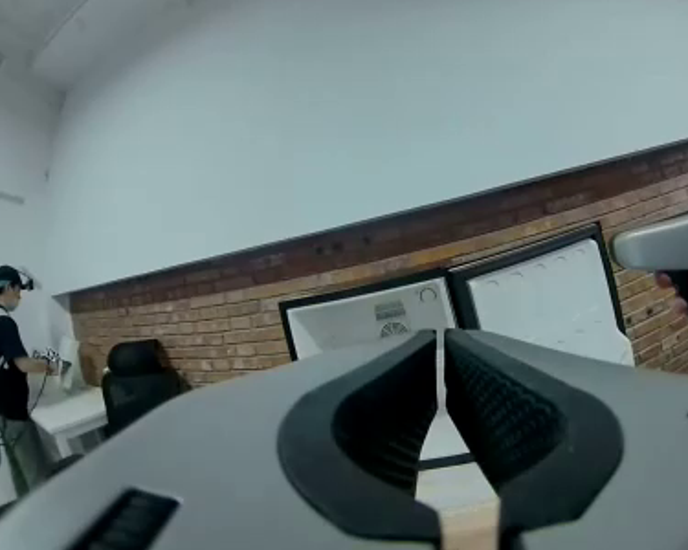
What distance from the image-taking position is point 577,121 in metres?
0.605

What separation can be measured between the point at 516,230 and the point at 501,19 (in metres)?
0.856

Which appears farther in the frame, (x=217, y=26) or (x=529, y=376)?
(x=217, y=26)

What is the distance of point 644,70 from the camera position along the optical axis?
17.56 inches

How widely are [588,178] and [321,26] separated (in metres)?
1.272

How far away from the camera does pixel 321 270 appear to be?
111.4 centimetres

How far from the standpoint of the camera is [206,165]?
112.0 centimetres

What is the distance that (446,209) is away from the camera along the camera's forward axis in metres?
0.925

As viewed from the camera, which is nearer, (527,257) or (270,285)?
(527,257)

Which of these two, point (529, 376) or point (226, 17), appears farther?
point (226, 17)

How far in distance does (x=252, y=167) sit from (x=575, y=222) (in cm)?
123.9

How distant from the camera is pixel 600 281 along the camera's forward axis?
46.0 cm

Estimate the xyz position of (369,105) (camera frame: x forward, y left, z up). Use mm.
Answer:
(856, -59, 583)

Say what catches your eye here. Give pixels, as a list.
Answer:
- fridge [375, 319]

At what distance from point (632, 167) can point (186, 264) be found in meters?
1.889

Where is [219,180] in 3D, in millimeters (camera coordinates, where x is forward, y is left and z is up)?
(1097, 514, 348)

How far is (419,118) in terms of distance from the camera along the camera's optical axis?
800 millimetres

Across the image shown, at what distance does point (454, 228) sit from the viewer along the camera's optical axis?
92.3 cm
